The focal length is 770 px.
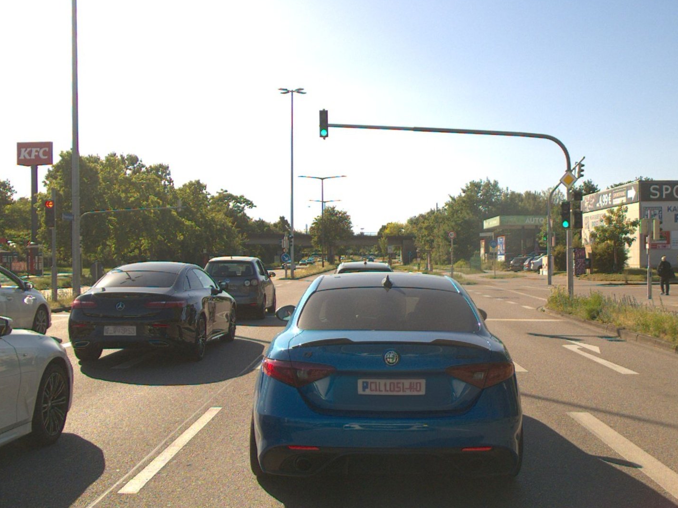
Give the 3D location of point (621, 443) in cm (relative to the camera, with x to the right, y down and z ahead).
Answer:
(246, 157, 658)

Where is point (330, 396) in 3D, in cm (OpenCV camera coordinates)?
(-5, 82, 467)

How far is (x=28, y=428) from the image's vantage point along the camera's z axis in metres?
6.01

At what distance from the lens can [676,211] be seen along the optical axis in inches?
2134

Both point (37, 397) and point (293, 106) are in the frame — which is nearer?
point (37, 397)

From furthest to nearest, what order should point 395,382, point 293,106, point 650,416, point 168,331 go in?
point 293,106 → point 168,331 → point 650,416 → point 395,382

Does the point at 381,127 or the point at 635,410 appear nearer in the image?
the point at 635,410

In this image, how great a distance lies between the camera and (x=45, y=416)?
6.35m

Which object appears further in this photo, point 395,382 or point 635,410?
point 635,410

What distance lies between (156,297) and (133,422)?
3667 millimetres

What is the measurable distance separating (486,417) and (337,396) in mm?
904

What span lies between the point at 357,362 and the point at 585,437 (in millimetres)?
3073

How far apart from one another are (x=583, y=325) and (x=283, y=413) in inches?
618

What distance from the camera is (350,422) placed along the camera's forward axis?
4.61 m

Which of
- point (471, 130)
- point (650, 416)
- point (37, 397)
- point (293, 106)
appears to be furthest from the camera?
point (293, 106)

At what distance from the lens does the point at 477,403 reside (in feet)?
15.3

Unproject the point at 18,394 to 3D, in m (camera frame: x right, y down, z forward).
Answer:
(-2.33, 0.98, 5.79)

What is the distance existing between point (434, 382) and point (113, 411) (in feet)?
14.6

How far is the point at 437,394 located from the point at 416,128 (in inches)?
812

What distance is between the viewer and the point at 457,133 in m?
24.6

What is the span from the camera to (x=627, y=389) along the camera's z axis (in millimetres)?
9476

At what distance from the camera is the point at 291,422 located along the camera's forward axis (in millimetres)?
4591

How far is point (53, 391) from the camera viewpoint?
6.47m
